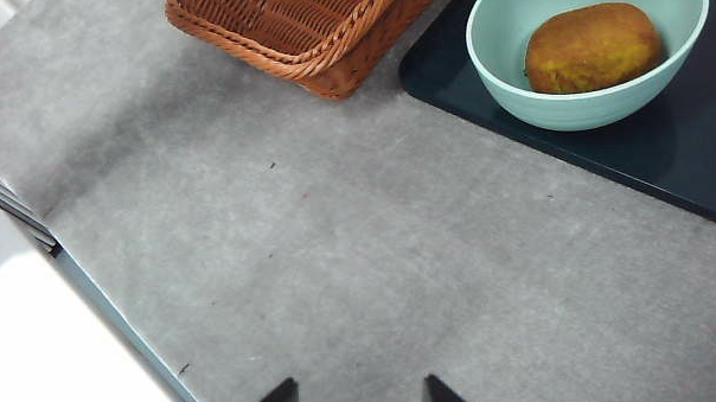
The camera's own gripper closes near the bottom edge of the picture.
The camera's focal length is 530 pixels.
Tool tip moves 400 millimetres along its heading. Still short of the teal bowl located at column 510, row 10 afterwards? No.
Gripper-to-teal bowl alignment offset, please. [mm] 93 millimetres right, 100 millimetres up.
